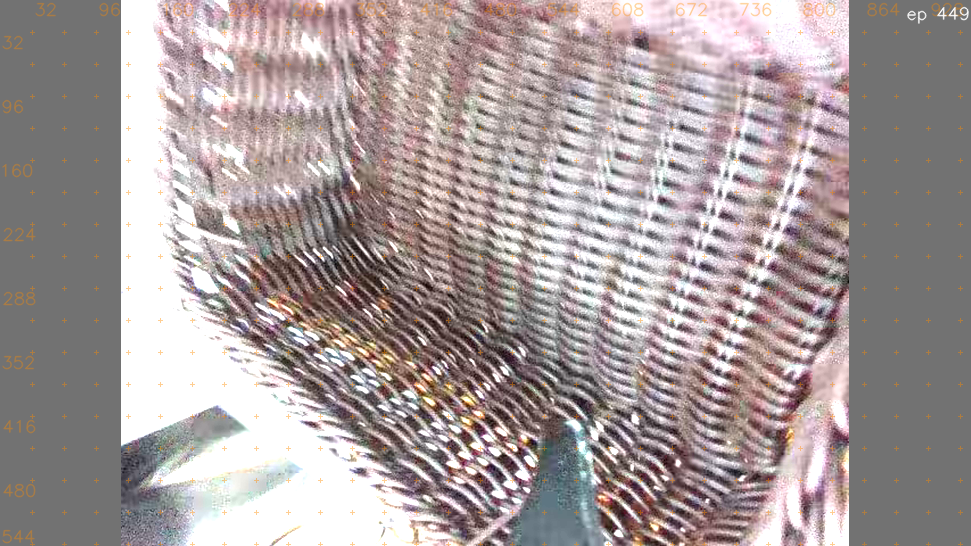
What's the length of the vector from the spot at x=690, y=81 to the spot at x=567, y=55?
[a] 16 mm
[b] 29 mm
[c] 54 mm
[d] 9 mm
c
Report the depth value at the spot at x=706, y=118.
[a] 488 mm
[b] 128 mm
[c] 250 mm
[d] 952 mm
c
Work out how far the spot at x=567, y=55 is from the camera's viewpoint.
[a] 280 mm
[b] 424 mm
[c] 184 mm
a
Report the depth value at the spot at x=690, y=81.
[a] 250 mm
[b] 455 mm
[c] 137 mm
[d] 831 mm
a
